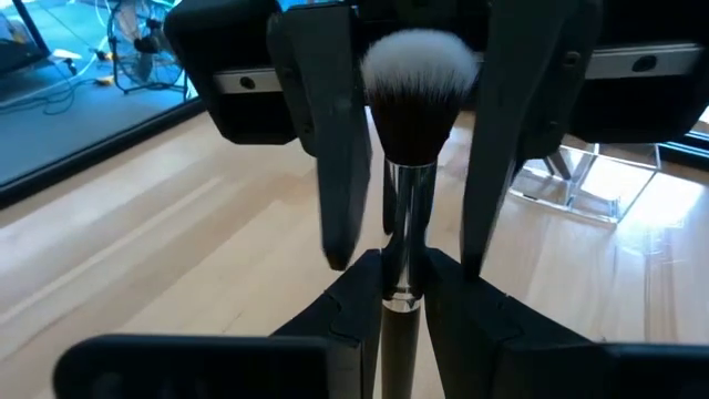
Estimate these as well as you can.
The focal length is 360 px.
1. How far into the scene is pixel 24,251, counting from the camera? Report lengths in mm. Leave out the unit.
356
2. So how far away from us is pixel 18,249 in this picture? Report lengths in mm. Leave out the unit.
357
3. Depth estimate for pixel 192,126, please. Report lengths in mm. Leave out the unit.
548
